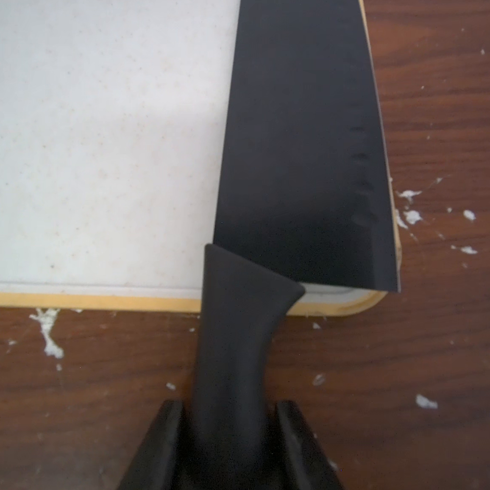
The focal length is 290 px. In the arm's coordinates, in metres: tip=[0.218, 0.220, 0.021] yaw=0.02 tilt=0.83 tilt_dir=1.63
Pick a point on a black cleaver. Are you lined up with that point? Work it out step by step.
Black cleaver: pixel (305, 213)
Going straight down, the gripper lands at: (217, 406)
Offset right in the image ~ 0.034 m
Offset up in the image ~ 0.064 m
Image right, in the arm's axes = (cos(yaw), sin(yaw)) = (cos(0.02), sin(0.02)) = (1.000, 0.020)
Image up, in the arm's axes = (-sin(yaw), cos(yaw)) = (-0.020, 1.000)
Move = offset right * image right + offset up * image up = 0.034 * (1.000, 0.020) + 0.064 * (-0.020, 1.000) = (0.033, 0.065) m
Target = tip + move = (0.218, 0.220) + (0.033, 0.065) = (0.251, 0.285) m
Length of the move = sqrt(0.033**2 + 0.065**2) = 0.073 m
Lined up (within 0.02 m)? 0.073 >= 0.02, so no
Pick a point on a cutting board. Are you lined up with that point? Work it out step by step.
Cutting board: pixel (14, 123)
Going straight down, the gripper lands at: (217, 406)
Offset right in the image ~ -0.097 m
Offset up in the image ~ 0.110 m
Image right, in the arm's axes = (cos(yaw), sin(yaw)) = (cos(0.02), sin(0.02)) = (1.000, 0.020)
Image up, in the arm's axes = (-sin(yaw), cos(yaw)) = (-0.020, 1.000)
Move = offset right * image right + offset up * image up = -0.097 * (1.000, 0.020) + 0.110 * (-0.020, 1.000) = (-0.099, 0.108) m
Target = tip + move = (0.218, 0.220) + (-0.099, 0.108) = (0.119, 0.328) m
Length of the move = sqrt((-0.099)**2 + 0.108**2) = 0.147 m
Lined up (within 0.02 m)? 0.147 >= 0.02, so no
